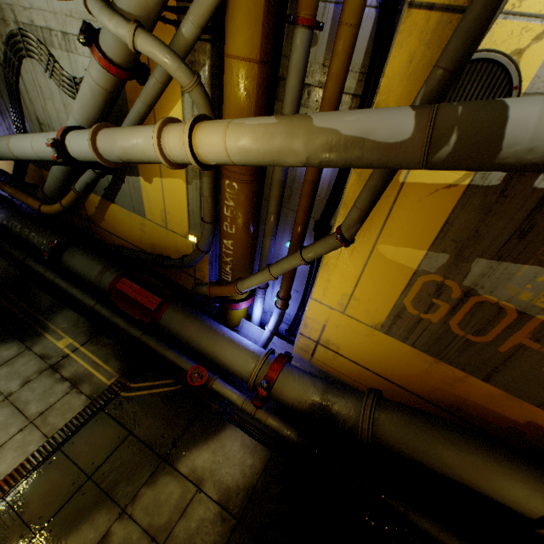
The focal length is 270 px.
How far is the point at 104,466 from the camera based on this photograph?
4.33 meters

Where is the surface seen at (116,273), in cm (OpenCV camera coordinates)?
(-377, 3, 658)

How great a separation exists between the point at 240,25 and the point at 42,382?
669cm

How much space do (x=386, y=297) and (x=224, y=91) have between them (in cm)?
389

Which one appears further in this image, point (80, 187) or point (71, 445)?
point (80, 187)

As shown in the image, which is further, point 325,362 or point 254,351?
point 325,362

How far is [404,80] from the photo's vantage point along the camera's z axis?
2943mm

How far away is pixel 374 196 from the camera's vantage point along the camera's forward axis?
10.8ft

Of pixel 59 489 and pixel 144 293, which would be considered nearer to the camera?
pixel 59 489

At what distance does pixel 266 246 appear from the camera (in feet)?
16.8

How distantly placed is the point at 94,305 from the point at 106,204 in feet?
8.52

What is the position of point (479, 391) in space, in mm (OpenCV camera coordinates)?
(3355, 1928, 4391)

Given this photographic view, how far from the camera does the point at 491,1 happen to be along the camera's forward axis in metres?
2.10

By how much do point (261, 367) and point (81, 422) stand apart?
128 inches

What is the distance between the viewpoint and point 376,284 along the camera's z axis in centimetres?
434

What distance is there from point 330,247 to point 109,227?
645cm

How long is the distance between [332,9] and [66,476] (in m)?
7.46

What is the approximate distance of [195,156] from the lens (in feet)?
10.8

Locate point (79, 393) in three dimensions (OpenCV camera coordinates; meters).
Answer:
(-3.61, 2.29, 5.10)

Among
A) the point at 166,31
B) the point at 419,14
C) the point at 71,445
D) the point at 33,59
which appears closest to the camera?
the point at 419,14

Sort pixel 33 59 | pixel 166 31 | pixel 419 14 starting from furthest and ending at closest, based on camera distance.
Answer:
pixel 33 59
pixel 166 31
pixel 419 14

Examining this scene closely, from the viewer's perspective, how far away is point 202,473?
444 cm

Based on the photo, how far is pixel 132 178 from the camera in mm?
5984
